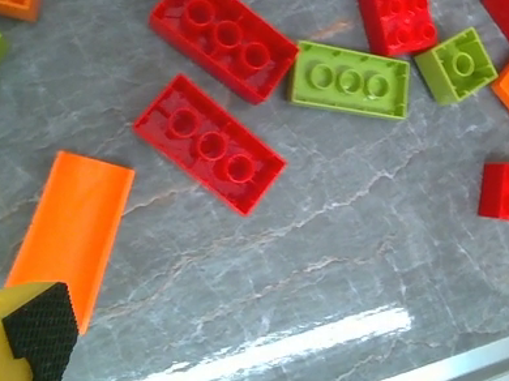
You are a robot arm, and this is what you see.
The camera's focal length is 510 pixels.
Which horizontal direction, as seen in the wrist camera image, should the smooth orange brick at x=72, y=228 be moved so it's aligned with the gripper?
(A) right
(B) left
A
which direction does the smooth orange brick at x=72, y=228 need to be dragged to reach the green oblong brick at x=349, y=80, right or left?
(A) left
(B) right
B
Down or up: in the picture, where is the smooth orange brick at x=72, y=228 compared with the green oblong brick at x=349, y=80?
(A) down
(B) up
A
